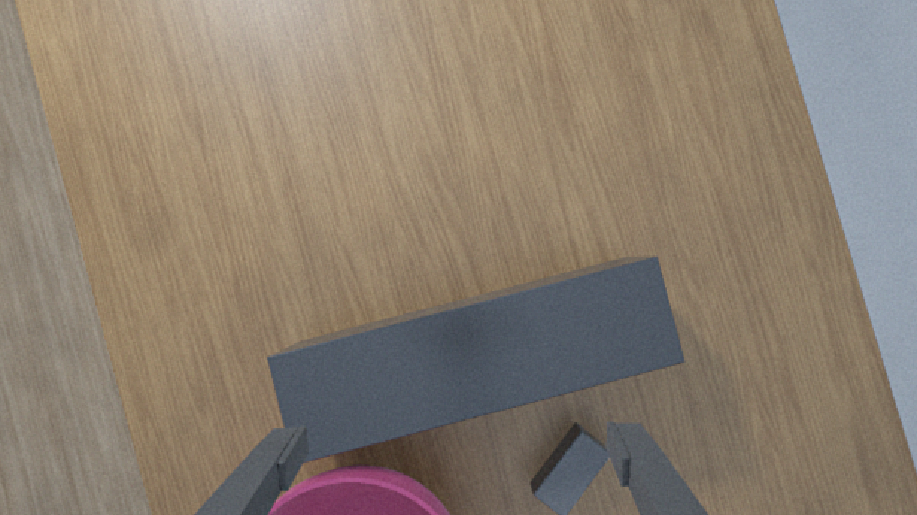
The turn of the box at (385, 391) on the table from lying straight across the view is 14 degrees.
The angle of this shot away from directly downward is 1 degree.
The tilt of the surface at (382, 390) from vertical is 90 degrees.
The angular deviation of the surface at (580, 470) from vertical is 90 degrees.
